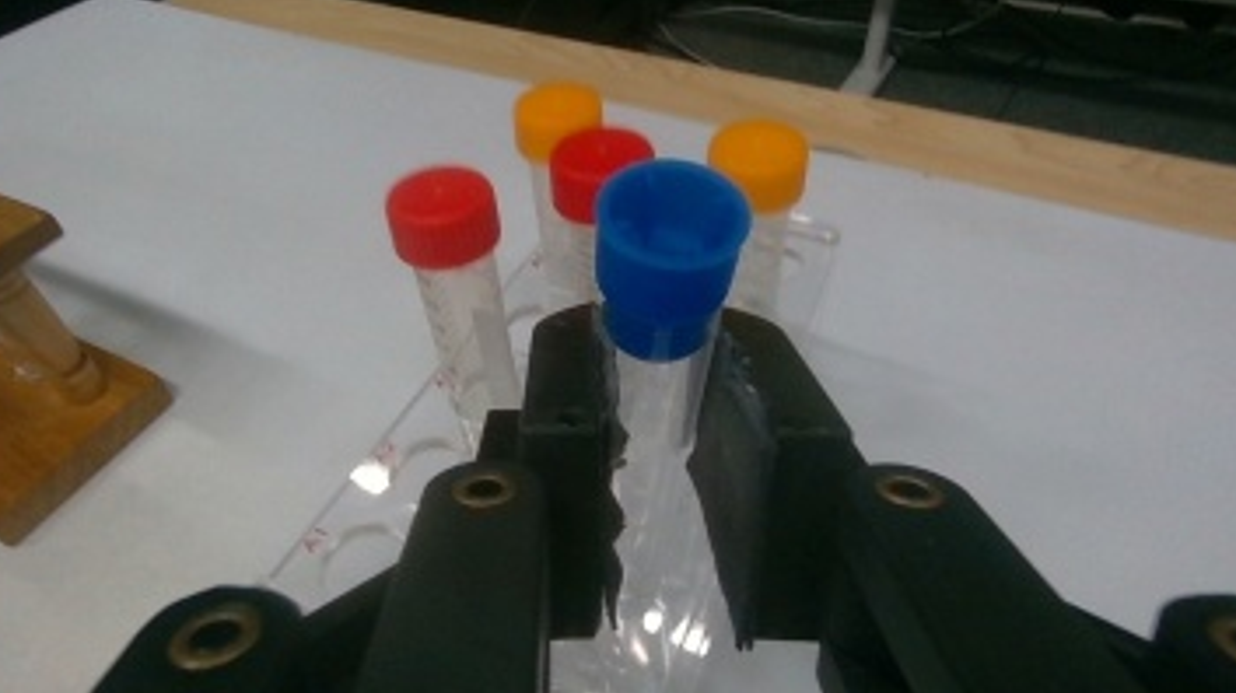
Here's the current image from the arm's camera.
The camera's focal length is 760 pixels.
From end to end, how long is the blue cap @ <674, 208>? Answer: Approx. 0.018 m
How wide is the red cap @ <439, 201>, for grasping purposes? Answer: Approx. 0.020 m
Do you know how wide the blue cap @ <674, 208> is? Answer: Approx. 0.012 m
For this photo, is the red cap @ <439, 201> or the blue cap @ <674, 208> closer to the camera? Answer: The blue cap
